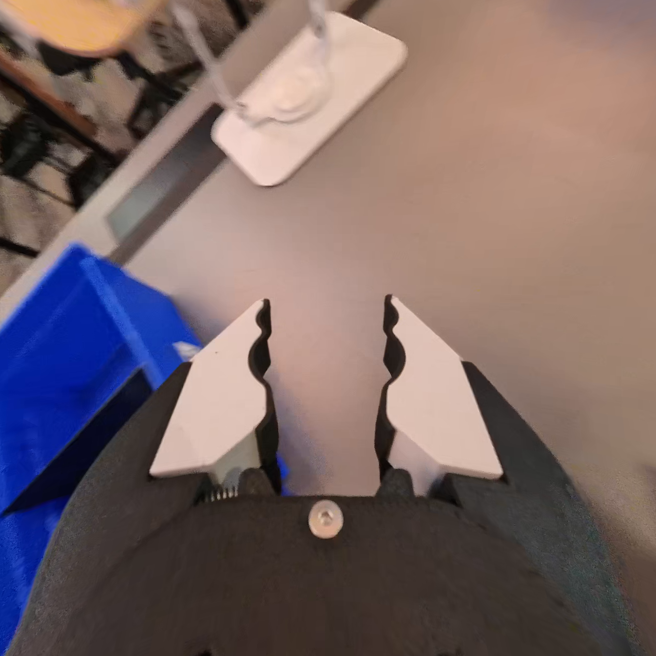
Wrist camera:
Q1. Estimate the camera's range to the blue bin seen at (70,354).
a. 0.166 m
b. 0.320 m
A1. b. 0.320 m

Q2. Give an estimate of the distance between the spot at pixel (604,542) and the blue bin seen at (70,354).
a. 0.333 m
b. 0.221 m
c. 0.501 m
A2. c. 0.501 m

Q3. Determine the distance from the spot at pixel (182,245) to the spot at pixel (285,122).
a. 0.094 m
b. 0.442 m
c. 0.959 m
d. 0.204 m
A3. d. 0.204 m

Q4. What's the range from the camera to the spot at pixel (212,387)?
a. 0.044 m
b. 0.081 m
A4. b. 0.081 m

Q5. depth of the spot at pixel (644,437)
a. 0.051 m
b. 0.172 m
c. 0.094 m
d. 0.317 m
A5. b. 0.172 m

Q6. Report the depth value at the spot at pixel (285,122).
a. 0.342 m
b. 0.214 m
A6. a. 0.342 m

